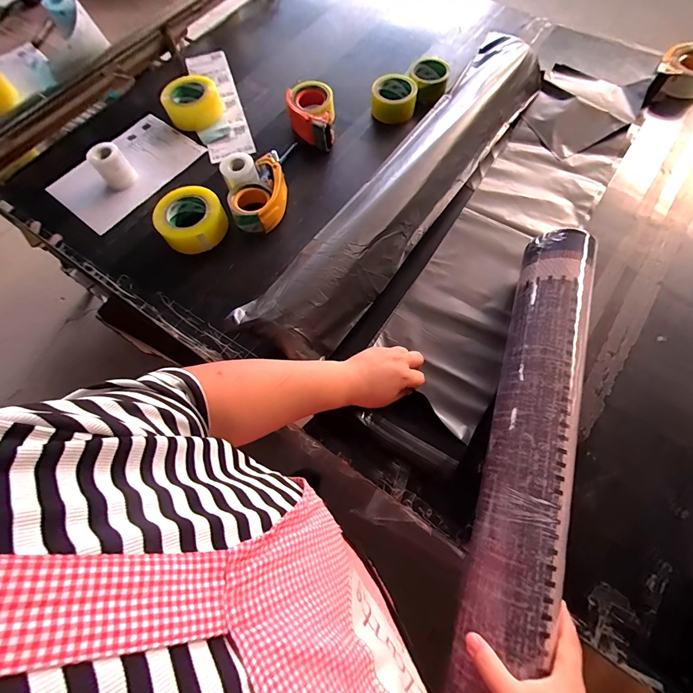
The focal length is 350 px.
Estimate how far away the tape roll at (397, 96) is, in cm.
78.3
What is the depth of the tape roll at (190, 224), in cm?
67.0
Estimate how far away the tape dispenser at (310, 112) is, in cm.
76.8
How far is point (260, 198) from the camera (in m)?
0.66
